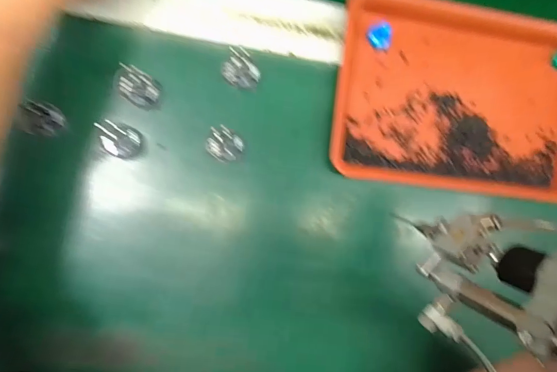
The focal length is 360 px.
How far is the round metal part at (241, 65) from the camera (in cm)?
30.0
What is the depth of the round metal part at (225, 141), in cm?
30.0
